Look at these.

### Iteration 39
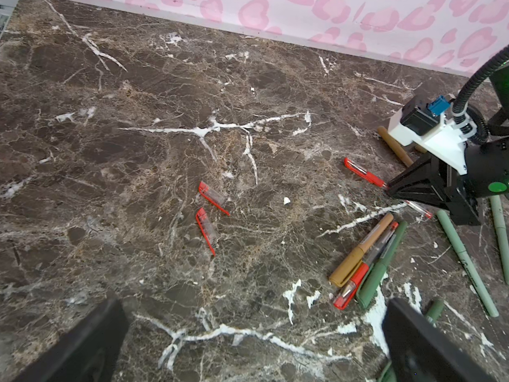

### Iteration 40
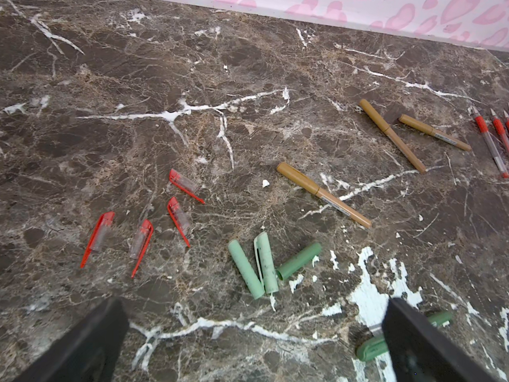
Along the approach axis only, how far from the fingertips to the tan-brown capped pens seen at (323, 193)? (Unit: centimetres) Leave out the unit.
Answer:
23
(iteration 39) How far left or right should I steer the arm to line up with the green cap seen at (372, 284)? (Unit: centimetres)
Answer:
15 right
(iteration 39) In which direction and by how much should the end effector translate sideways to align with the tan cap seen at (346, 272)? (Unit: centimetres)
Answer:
12 right
